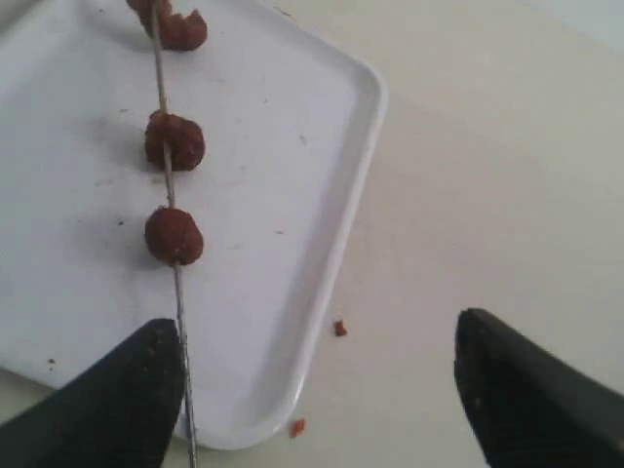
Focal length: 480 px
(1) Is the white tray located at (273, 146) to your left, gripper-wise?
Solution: yes
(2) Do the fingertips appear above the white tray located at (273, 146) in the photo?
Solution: no
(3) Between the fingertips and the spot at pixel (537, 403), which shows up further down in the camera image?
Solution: the spot at pixel (537, 403)
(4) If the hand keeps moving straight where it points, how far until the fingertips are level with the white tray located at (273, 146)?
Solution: 16.9 centimetres
